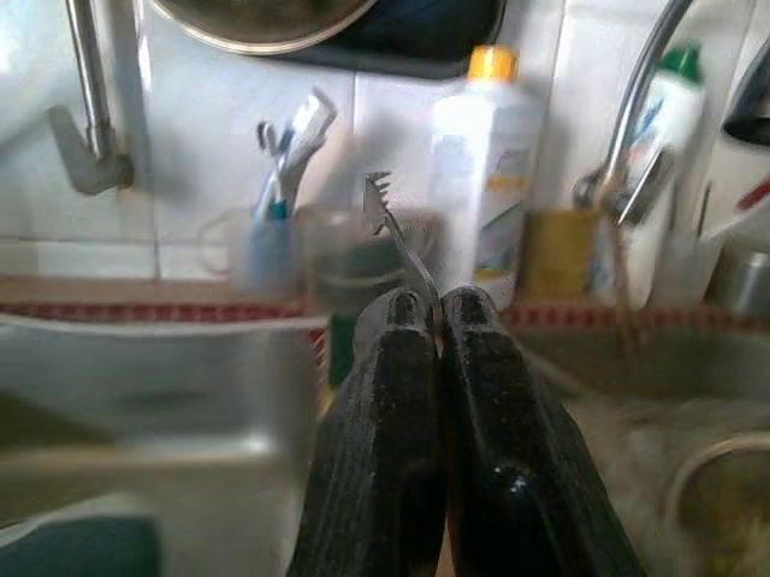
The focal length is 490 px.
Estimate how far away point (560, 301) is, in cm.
49.1
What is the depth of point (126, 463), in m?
0.430
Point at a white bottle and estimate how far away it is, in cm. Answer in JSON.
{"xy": [487, 125], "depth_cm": 37.3}
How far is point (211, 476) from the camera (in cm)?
42.8
